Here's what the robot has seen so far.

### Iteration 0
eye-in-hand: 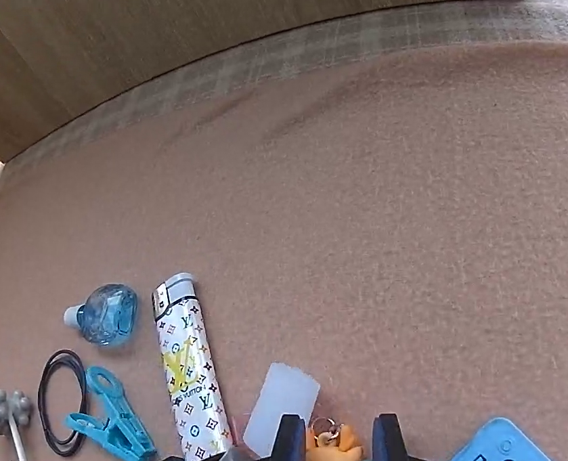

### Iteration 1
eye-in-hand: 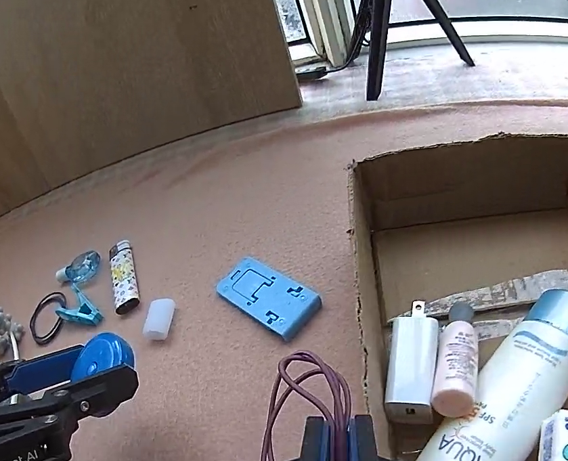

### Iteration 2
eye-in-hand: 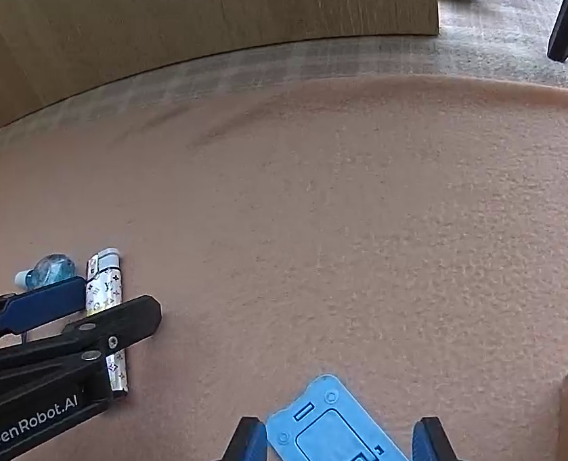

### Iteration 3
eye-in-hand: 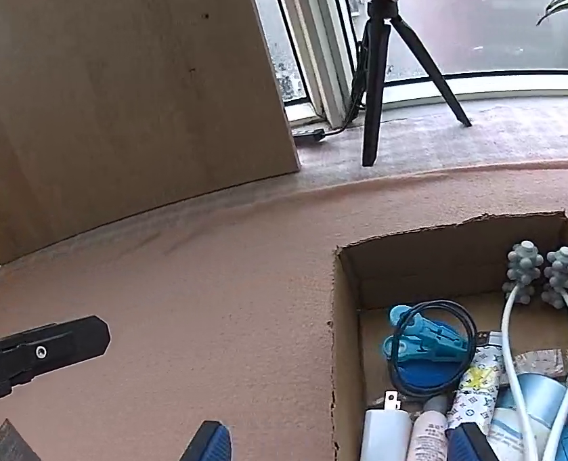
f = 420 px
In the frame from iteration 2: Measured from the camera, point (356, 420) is 12.9 centimetres away.
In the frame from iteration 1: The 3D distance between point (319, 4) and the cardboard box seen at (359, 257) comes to 38.1 centimetres.
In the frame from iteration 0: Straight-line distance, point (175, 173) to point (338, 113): 9.4 centimetres.
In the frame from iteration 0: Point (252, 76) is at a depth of 24.1 centimetres.
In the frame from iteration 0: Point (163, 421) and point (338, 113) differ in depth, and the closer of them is point (163, 421).
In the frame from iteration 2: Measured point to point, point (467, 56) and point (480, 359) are 18.4 centimetres apart.
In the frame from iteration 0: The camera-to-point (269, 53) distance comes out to 24.5 centimetres.
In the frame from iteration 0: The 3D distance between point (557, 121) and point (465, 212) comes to 5.9 centimetres.
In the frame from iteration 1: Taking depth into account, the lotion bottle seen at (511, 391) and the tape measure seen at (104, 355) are 20.4 centimetres apart.
